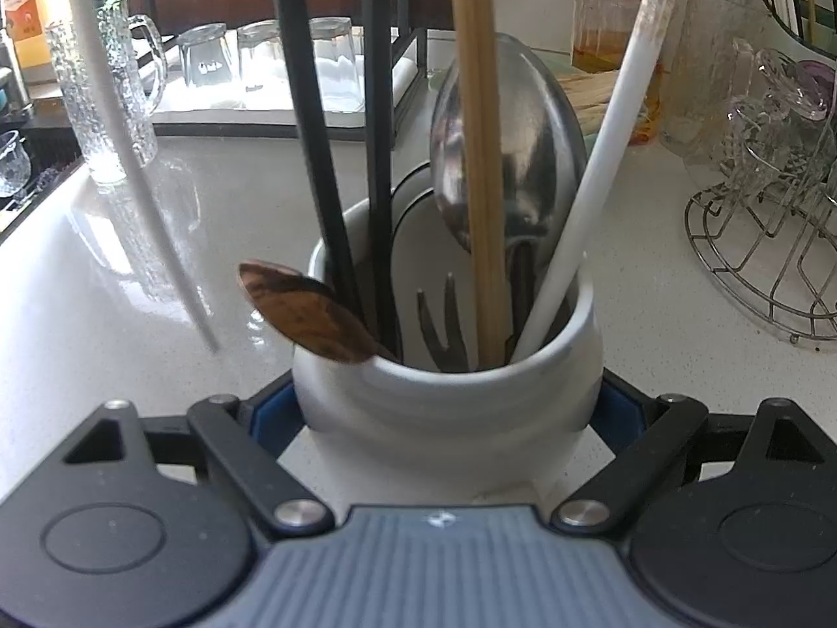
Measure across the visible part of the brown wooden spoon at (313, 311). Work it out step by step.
Physical span ≈ 1.2 cm
Edges: (287, 339), (333, 292)
Span in the image = √((333 - 287)² + (339 - 292)²) = 66 px
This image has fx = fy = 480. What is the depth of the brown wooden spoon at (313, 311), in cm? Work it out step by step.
Distance = focal length · physical span / span in the image = 480 · 1.2 / 66 = 8.7 cm
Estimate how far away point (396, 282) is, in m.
0.102
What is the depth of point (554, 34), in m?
0.452
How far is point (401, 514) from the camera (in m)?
0.054
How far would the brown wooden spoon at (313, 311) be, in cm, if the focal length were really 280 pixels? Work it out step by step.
Distance = focal length · physical span / span in the image = 280 · 1.2 / 66 = 5.1 cm
